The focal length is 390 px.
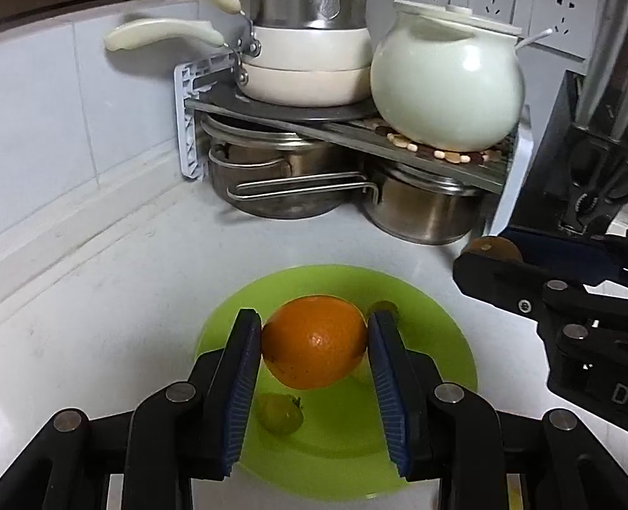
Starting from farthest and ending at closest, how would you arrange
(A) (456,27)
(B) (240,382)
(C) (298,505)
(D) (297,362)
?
1. (A) (456,27)
2. (C) (298,505)
3. (D) (297,362)
4. (B) (240,382)

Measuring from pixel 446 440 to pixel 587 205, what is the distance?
329 mm

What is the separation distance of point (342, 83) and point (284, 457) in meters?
0.349

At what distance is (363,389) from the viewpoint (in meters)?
0.287

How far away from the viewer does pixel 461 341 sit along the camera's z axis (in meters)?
0.308

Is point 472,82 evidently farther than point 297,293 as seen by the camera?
No

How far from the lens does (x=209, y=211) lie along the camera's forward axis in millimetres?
467

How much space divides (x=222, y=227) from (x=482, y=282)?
355 millimetres

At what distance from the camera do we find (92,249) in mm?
394

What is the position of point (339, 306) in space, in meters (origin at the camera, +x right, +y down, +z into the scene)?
(0.008, 0.017, 0.123)

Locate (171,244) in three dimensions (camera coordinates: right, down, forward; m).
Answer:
(-0.159, -0.010, 0.413)

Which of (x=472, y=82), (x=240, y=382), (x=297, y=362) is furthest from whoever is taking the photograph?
(x=472, y=82)

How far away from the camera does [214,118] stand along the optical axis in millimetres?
410

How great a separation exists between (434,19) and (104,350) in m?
0.390

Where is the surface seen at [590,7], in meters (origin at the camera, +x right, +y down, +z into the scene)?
(0.340, -0.291, 0.308)

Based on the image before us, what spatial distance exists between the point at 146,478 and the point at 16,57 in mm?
384

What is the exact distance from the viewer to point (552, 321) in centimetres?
9.5

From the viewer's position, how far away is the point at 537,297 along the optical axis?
0.360ft

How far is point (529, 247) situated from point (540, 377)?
22.2 centimetres

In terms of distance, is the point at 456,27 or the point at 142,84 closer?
the point at 456,27

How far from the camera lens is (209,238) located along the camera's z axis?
42.7 cm

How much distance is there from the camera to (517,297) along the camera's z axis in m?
0.118

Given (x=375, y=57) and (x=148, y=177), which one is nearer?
(x=375, y=57)
